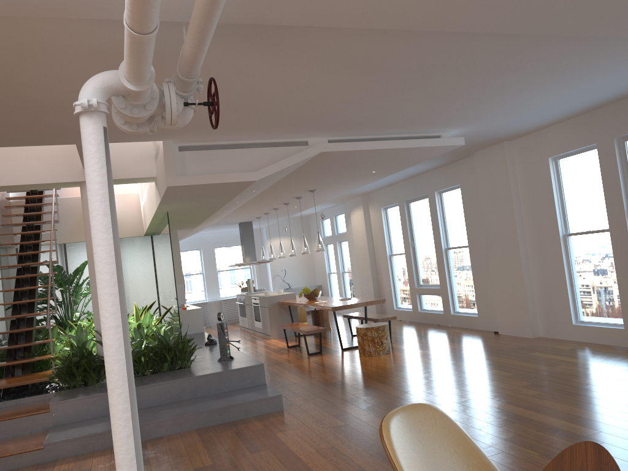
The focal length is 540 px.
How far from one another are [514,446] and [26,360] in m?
5.19

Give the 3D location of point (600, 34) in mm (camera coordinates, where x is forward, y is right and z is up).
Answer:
(3557, 1875, 1314)

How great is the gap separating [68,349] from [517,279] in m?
5.79

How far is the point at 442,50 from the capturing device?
3.71 m

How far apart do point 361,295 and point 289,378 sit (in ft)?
19.4

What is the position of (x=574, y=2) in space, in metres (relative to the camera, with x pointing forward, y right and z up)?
(3.01, 1.44, 1.29)

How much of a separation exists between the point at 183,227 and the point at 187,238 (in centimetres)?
471

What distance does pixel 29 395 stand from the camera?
18.7ft

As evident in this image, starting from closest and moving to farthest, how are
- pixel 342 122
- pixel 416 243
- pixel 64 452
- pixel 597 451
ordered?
pixel 597 451 → pixel 64 452 → pixel 342 122 → pixel 416 243

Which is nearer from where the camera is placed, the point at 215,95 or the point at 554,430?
the point at 215,95

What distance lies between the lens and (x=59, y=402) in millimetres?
5151

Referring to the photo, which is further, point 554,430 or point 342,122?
point 342,122

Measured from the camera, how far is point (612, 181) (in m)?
6.08

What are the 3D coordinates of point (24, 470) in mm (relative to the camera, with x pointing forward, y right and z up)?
(4393, -2341, -1900)

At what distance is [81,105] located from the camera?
7.23ft

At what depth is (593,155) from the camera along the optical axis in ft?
21.1

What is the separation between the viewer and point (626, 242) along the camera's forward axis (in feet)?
19.7

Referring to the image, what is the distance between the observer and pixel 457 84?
456 cm

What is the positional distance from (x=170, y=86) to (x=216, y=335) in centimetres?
1026

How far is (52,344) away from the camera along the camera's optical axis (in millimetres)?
6101

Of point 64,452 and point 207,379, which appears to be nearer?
point 64,452

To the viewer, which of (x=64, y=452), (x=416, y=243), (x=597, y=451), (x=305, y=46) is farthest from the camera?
(x=416, y=243)

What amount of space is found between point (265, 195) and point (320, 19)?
230 inches
